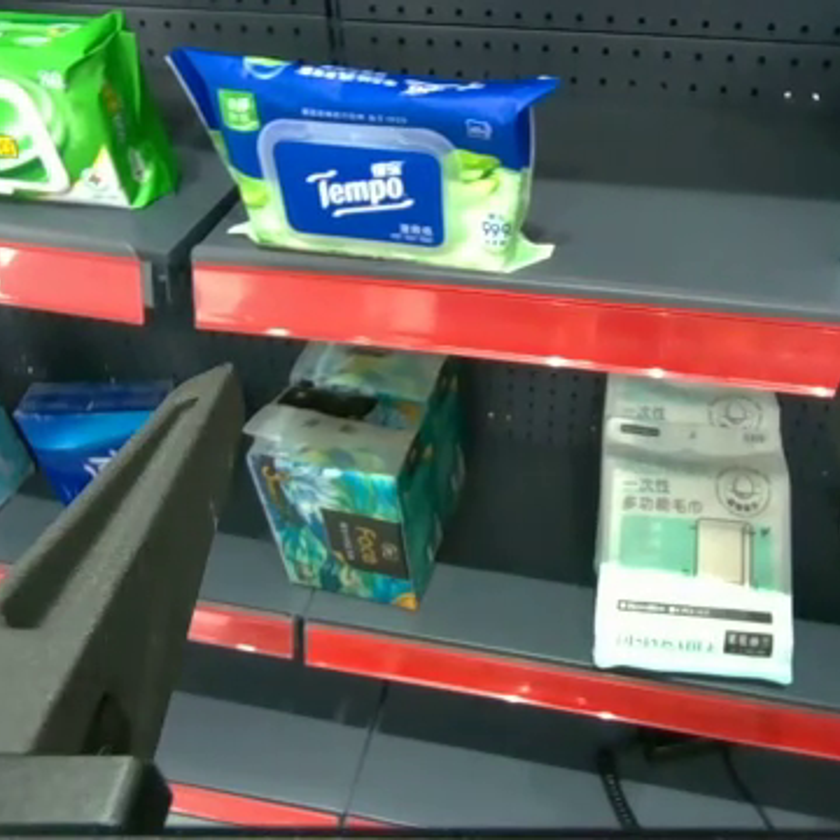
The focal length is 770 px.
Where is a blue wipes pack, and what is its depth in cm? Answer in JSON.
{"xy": [379, 159], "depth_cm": 40.4}
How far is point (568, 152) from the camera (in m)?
0.568
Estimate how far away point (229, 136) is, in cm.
41.9
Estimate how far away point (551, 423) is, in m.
0.865
